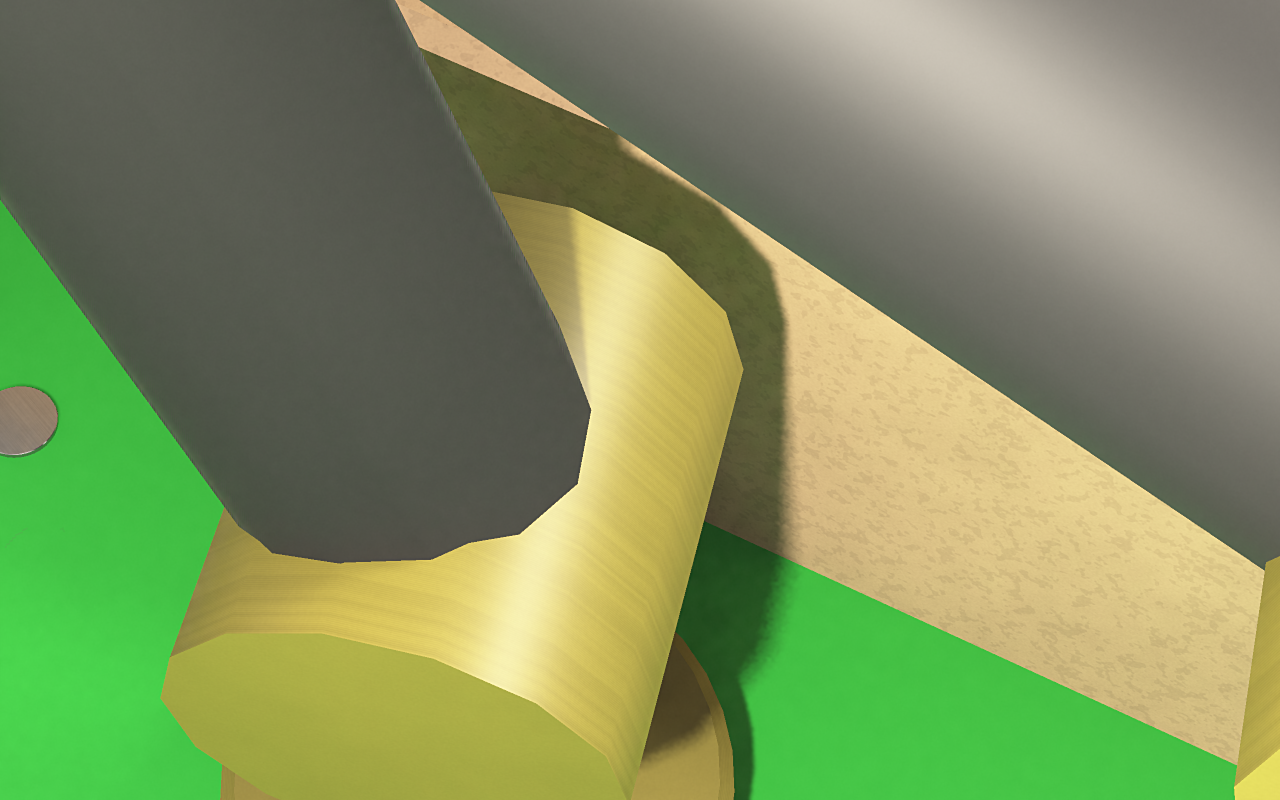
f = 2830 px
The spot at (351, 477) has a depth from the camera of 54.7 cm.
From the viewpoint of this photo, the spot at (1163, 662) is 76.5 cm away.
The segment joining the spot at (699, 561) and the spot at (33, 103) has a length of 39.3 cm.
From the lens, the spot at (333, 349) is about 51.8 cm away.
